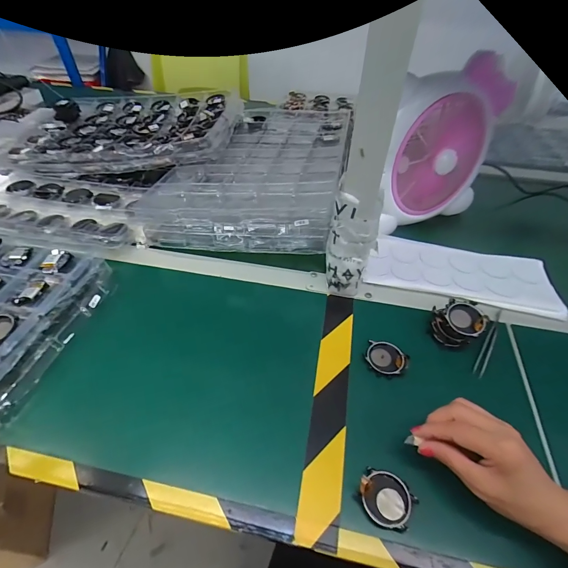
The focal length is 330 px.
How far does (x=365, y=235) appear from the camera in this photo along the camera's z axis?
40.2 centimetres

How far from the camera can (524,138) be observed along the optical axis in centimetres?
86.0

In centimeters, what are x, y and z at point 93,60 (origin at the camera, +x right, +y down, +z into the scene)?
(-99.7, -116.7, 173.1)

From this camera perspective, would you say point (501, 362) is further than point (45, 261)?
No

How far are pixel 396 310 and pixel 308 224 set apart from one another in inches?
6.76

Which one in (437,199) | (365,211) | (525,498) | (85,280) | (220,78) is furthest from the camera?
(220,78)

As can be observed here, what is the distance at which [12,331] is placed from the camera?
38.3 centimetres

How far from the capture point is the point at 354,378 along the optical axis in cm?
40.1

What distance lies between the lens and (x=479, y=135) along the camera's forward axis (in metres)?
0.524

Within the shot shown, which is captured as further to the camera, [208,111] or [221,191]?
[208,111]

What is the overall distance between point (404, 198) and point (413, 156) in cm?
6.8

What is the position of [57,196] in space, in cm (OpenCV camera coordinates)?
(-41.3, -15.9, 60.4)

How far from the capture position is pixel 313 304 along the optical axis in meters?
0.477

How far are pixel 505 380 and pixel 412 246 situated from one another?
24.6cm

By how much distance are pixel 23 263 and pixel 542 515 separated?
0.644m

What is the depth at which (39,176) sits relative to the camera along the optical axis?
64.5cm

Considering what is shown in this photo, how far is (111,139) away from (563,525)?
34.57 inches

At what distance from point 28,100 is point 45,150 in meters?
0.553

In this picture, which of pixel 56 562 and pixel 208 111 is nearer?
pixel 208 111

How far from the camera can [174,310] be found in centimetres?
52.3

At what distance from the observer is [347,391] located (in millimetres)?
392

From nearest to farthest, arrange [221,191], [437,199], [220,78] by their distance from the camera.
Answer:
[221,191] < [437,199] < [220,78]

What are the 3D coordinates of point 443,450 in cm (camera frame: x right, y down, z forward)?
(14.6, 15.2, 30.4)
